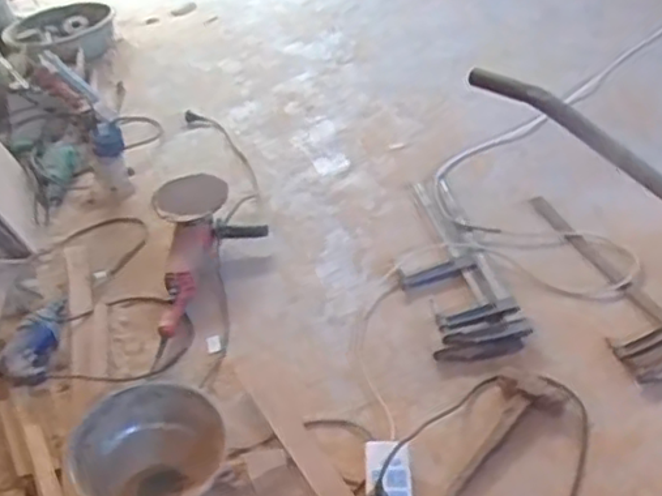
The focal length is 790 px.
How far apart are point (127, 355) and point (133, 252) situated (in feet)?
1.132

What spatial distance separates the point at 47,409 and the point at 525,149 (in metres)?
1.269

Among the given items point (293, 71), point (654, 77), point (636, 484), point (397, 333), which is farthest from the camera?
point (293, 71)

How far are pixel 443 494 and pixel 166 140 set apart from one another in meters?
1.332

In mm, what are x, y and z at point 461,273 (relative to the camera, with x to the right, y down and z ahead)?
(287, 56, 1721)

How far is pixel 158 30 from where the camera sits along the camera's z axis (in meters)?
2.657

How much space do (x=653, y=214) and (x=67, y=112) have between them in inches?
61.66

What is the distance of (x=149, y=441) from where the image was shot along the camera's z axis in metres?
1.445

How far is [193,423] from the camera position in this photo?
1482mm

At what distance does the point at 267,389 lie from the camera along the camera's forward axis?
155.3 centimetres

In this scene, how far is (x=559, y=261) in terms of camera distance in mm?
1727

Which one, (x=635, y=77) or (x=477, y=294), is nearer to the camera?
(x=477, y=294)

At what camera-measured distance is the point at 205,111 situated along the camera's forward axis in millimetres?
2346

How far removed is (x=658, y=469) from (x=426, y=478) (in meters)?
0.397

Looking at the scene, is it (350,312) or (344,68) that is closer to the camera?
(350,312)

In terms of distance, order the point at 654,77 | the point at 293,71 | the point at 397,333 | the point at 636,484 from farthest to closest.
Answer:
the point at 293,71 → the point at 654,77 → the point at 397,333 → the point at 636,484

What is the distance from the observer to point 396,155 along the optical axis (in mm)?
2111

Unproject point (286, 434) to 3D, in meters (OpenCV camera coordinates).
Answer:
(-0.083, 0.350, 1.470)

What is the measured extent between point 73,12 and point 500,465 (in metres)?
2.034

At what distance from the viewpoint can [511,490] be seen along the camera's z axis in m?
1.312

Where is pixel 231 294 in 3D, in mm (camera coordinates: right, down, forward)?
(-220, 104, 1763)

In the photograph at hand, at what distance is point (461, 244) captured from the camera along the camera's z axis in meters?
1.781
